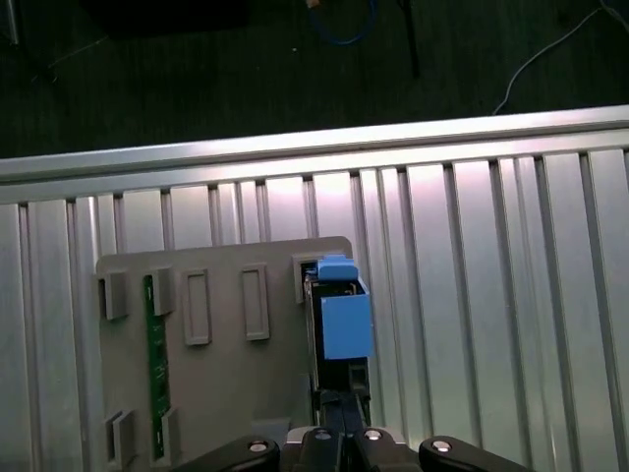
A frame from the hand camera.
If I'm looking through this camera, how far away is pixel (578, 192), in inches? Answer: 13.0 in
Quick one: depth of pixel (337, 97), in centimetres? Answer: 117.6 cm
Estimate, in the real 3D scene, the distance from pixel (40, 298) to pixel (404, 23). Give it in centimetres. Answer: 124.3 cm
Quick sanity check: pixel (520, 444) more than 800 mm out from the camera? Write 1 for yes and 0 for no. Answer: 0
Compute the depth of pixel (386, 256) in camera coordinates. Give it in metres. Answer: 0.326 m
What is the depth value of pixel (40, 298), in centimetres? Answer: 31.5 cm
